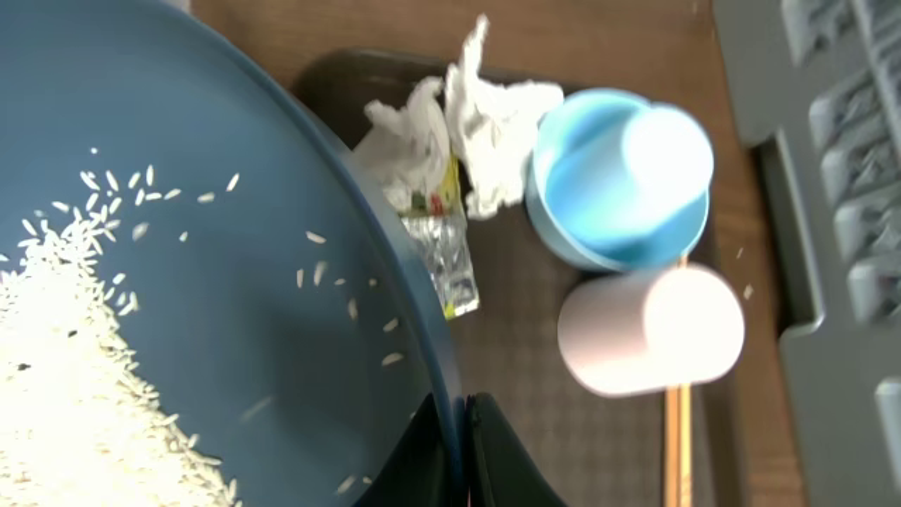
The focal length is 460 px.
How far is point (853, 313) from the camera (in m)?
0.28
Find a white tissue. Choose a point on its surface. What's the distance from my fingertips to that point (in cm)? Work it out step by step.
Where the fingertips would meet: pixel (448, 416), depth ≈ 9.5 cm
White tissue: pixel (493, 111), depth ≈ 26.8 cm
Forward = object depth - fingertip depth = 26.8 - 9.5 = 17.3 cm
Right of the fingertips ≈ 2.4 cm
Down from the fingertips ≈ -11.7 cm
Straight-line distance = √(forward² + right² + down²) = √(17.3² + 2.4² + (-11.7)²) = 21.0 cm
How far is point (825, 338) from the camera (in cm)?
30.0
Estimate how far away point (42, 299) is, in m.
0.14
